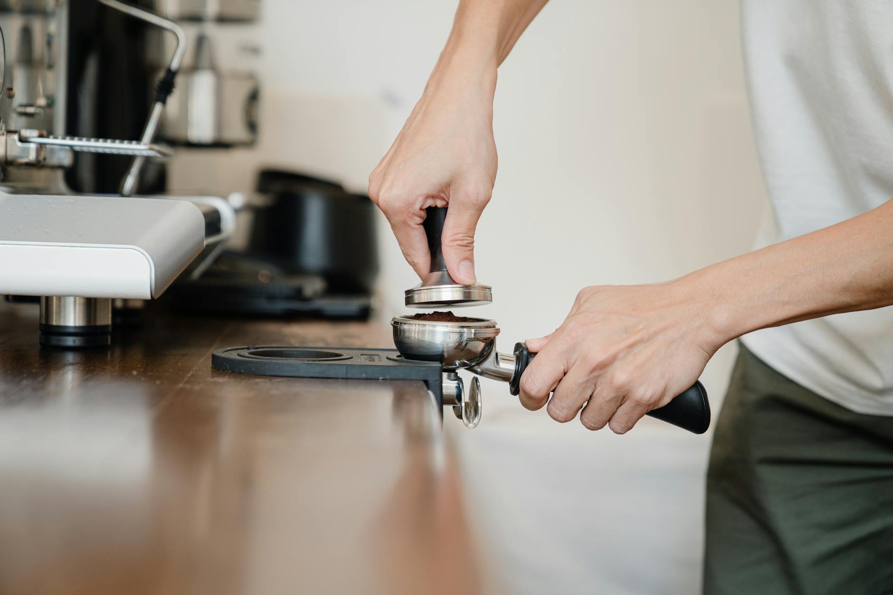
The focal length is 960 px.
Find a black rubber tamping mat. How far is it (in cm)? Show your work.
Location: (327, 364)
Opposite edges: (211, 355), (441, 372)
Apparent size = sqrt((441 - 211)^2 + (372 - 355)^2) = 231 px
Physical size ≈ 14.4 cm
Depth = focal length * physical size / apparent size = 960 * 14.4 / 231 = 59.8 cm
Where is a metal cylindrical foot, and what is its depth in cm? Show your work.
Location: (75, 322)
Opposite edges: (40, 321), (111, 323)
Apparent size = sqrt((111 - 40)^2 + (323 - 321)^2) = 71 px
Physical size ≈ 5.0 cm
Depth = focal length * physical size / apparent size = 960 * 5.0 / 71 = 67.6 cm
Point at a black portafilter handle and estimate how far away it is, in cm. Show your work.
Location: (669, 413)
Opposite edges: (514, 364), (709, 416)
Apparent size = sqrt((709 - 514)^2 + (416 - 364)^2) = 202 px
Physical size ≈ 13.8 cm
Depth = focal length * physical size / apparent size = 960 * 13.8 / 202 = 65.6 cm
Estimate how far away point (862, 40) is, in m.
0.80
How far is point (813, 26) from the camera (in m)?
0.85
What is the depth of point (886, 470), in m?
0.87
